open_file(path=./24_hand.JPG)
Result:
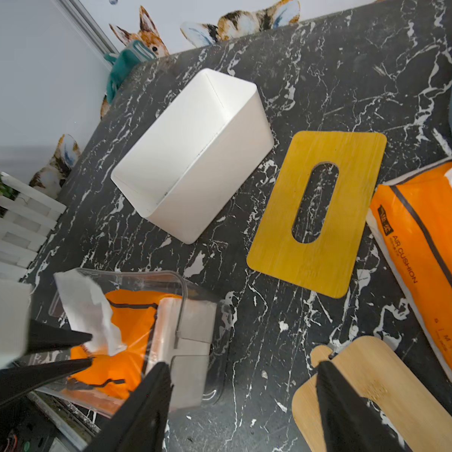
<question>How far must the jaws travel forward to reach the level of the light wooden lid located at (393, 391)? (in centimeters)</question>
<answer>The light wooden lid located at (393, 391): 7.8 cm.</answer>
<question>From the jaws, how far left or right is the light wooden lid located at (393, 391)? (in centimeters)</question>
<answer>About 13.1 cm right, I think.</answer>
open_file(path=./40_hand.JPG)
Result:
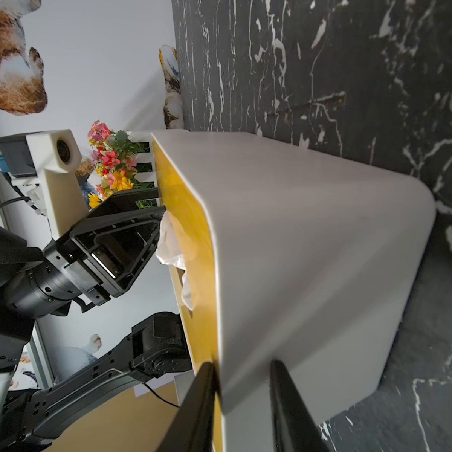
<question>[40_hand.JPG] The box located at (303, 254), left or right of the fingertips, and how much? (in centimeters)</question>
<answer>Maybe 1.8 cm right.</answer>
